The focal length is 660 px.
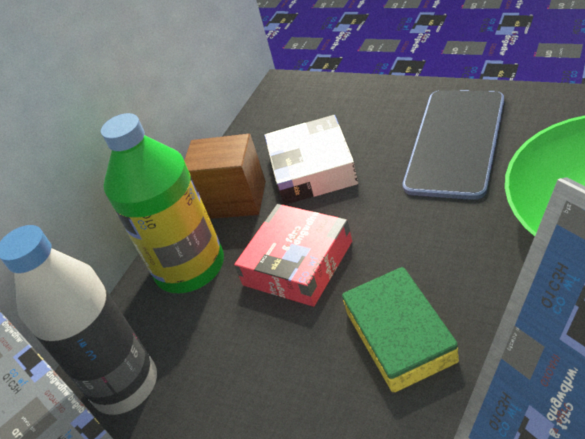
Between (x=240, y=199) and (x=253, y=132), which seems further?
(x=253, y=132)

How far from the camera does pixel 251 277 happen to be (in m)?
0.565

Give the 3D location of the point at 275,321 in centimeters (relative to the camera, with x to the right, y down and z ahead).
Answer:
(-1.4, 8.5, 54.8)

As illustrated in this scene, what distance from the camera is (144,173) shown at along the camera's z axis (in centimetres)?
51.1

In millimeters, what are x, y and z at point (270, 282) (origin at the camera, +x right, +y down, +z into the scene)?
(-19, 53, 555)

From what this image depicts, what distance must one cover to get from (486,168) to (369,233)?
0.418 feet

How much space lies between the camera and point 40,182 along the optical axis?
519 mm

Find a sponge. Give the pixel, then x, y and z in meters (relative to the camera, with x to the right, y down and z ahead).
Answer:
(400,329), at (0.080, 0.081, 0.486)

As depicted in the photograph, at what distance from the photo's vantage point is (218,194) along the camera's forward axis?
62.9 centimetres

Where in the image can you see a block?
(227, 175)

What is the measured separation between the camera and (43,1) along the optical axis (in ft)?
1.631

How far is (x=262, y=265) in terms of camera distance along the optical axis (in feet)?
1.821

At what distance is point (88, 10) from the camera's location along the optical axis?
1.770 feet

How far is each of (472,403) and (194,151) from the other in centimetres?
35.0

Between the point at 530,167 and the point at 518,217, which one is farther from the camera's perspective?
the point at 530,167

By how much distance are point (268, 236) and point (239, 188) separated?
67 millimetres

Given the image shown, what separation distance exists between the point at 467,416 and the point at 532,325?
0.085 m

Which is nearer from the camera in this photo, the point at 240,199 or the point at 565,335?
the point at 565,335

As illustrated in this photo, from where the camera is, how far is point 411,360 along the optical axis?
466mm

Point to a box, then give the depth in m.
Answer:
(310, 160), 0.639 m

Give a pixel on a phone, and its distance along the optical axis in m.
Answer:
(455, 145), 0.641 m
